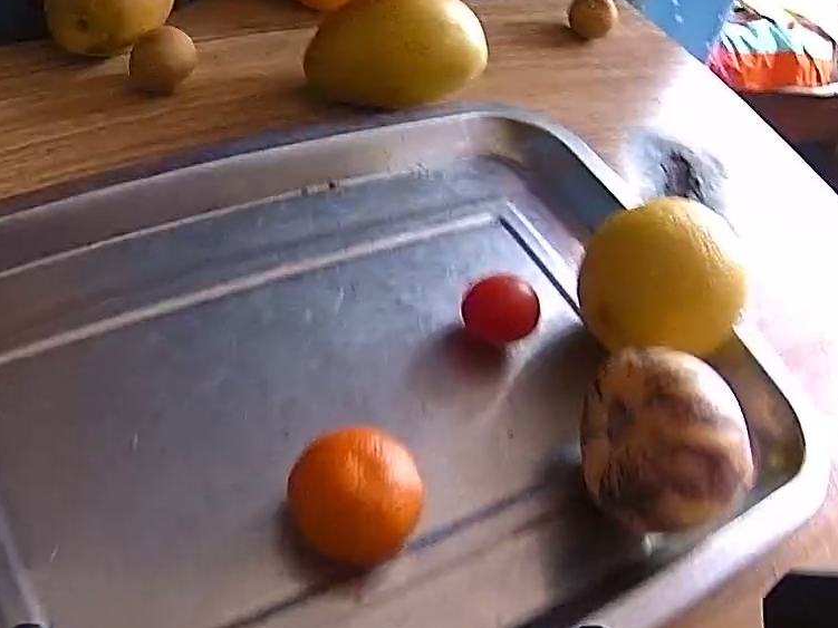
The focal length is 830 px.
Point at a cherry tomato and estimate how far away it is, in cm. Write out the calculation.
Position in the image: (500, 309)
Opposite edges: (482, 277), (515, 343)
Size in pixels = √((515 - 482)² + (343 - 277)²) = 74 px
Physical size ≈ 2.3 cm
Depth = focal length × physical size / size in pixels = 830 × 2.3 / 74 = 25.8 cm
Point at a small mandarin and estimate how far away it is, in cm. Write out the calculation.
Position in the image: (355, 495)
Opposite edges: (318, 557), (392, 436)
Size in pixels = √((392 - 318)² + (557 - 436)²) = 142 px
Physical size ≈ 3.5 cm
Depth = focal length × physical size / size in pixels = 830 × 3.5 / 142 = 20.5 cm
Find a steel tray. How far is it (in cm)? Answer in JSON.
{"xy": [135, 376], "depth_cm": 23.3}
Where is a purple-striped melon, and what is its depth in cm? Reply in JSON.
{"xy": [667, 440], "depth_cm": 19.3}
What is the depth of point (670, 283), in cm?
22.9
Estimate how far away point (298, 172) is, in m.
0.28
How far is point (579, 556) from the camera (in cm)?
22.3
